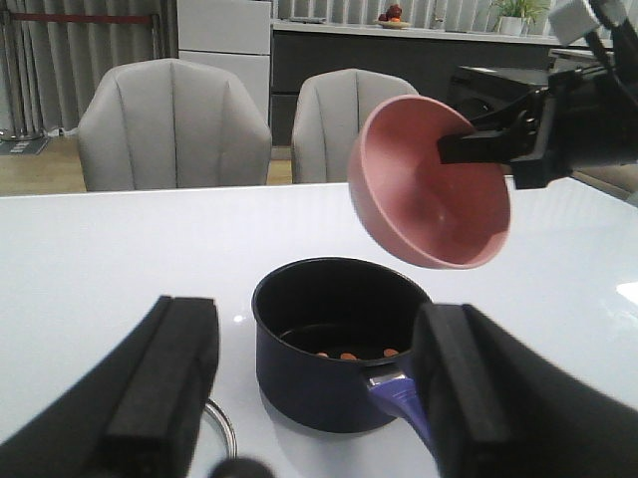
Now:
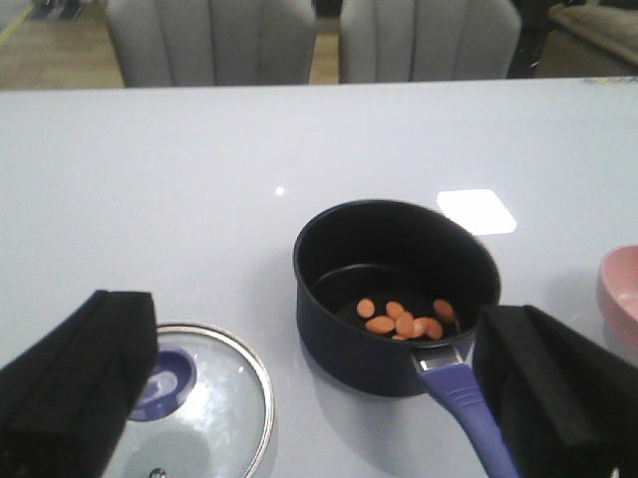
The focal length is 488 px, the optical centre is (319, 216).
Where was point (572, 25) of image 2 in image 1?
hidden
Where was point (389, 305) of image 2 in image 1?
[342, 355]
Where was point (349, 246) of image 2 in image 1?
[304, 304]
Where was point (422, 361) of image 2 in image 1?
[371, 379]
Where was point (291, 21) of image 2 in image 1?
[248, 139]
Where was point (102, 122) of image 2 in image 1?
[70, 219]
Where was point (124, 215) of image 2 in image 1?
[89, 294]
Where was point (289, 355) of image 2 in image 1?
[250, 404]
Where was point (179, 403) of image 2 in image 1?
hidden
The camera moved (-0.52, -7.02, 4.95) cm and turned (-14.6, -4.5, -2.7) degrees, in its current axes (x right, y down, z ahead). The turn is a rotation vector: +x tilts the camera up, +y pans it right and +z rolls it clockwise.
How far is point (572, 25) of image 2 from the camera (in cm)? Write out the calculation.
Match in image 1: hidden, so can't triangulate
Depth by eye: about 159.7 cm
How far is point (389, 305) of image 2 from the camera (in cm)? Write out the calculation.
Match in image 1: (342, 355)
Lens distortion: small
Corrected for the turn = (342, 355) rotated by (14.6, 4.5, 2.7) degrees = (376, 229)
Disparity in y = 229 - 305 = -76 px
Pixels from centre = 229 - 216 = 13 px
Depth = (focal length * move down - pixels from centre * move ahead) / disparity = (488 * (-7.02) - 13 * 4.95) / (-76) = (-3425.76 - 64.35) / (-76) = -3490.11 / (-76) = 45.9 cm
